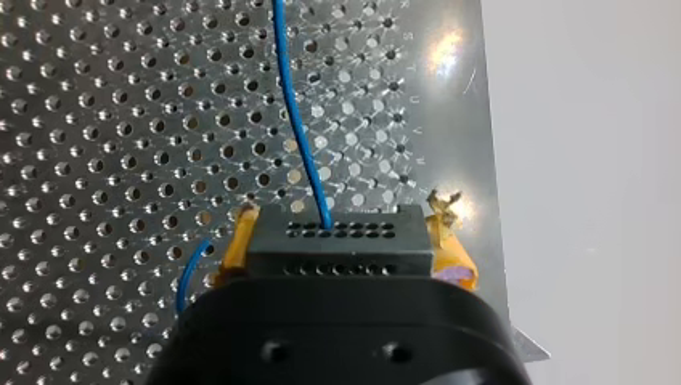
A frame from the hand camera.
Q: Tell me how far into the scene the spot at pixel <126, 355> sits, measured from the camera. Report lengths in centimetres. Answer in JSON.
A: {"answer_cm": 32.3}
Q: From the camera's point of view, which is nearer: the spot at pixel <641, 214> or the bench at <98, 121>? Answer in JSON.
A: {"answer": "bench at <98, 121>"}
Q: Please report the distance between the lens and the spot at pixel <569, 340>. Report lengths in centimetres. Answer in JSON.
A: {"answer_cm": 35.9}
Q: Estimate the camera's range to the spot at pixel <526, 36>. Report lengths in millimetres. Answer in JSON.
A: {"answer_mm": 342}
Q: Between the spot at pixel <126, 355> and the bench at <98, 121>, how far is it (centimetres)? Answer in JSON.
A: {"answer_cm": 15.4}
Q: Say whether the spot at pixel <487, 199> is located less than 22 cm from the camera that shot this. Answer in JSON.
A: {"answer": false}
